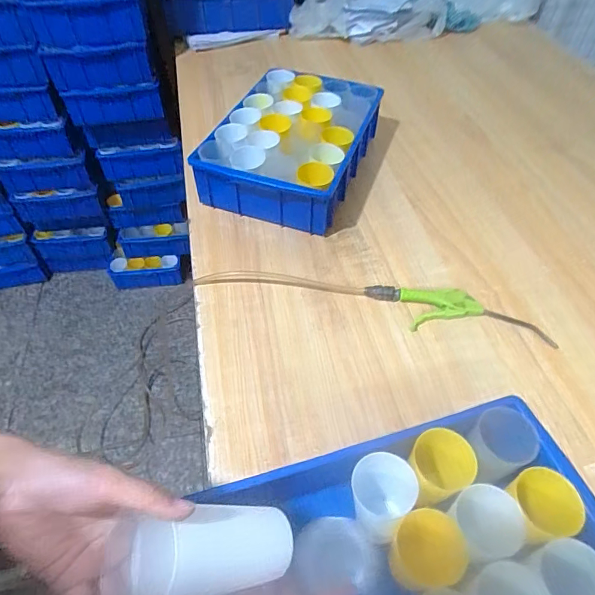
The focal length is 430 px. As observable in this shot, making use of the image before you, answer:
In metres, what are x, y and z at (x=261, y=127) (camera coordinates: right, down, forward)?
(-0.066, -0.316, 0.794)

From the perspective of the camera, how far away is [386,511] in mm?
405

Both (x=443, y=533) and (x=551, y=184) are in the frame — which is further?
(x=551, y=184)

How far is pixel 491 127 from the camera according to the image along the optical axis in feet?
3.310

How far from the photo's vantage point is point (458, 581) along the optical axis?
14.72 inches

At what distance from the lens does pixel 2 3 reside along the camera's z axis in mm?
937

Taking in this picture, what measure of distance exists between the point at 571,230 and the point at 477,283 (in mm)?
242

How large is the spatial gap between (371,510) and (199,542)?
0.184 meters

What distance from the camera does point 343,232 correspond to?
788 mm

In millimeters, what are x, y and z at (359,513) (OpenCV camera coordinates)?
(59, 205, 405)

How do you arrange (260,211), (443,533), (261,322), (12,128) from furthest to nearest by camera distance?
(12,128) → (260,211) → (261,322) → (443,533)

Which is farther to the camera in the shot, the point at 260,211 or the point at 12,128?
the point at 12,128

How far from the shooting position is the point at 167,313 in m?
1.558

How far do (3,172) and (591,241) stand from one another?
1.485 m

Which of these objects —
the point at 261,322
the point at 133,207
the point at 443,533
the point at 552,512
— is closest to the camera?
the point at 443,533

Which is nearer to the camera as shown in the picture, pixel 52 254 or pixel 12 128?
pixel 12 128

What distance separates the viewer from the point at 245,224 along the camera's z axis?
2.672ft

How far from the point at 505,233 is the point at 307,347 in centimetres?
43.0

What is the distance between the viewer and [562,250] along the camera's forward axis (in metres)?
0.747

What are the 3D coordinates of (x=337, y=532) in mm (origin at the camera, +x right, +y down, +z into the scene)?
(38, 219, 396)

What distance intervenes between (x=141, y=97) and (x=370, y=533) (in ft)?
3.958

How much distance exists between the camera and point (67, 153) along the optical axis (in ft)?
4.122

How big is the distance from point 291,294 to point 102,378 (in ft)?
3.287
